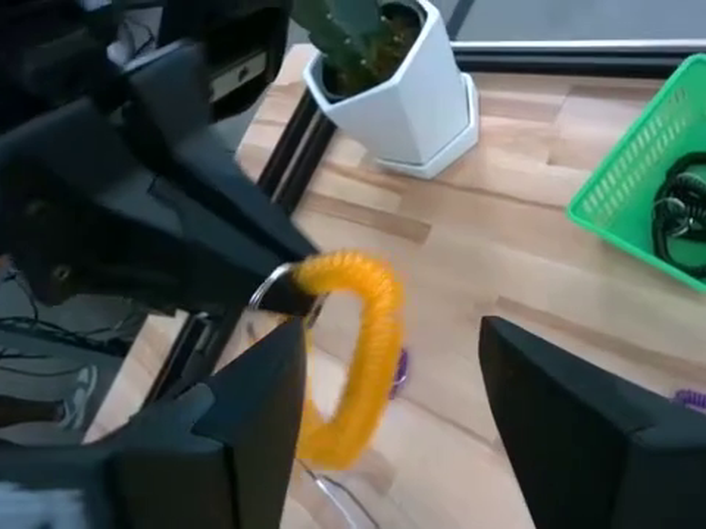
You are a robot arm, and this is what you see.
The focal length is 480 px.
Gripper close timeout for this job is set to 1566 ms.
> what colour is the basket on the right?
The basket is bright green.
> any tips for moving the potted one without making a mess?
Grip the pot low on its sides and keep it upright so the soil doesn't spill.
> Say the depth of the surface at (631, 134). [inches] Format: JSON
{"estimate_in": 14.0}
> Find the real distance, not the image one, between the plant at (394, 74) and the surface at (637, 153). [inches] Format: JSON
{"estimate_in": 8.0}
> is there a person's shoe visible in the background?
Yes, at the lower left.
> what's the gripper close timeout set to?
The gripper close timeout is 1566 ms.
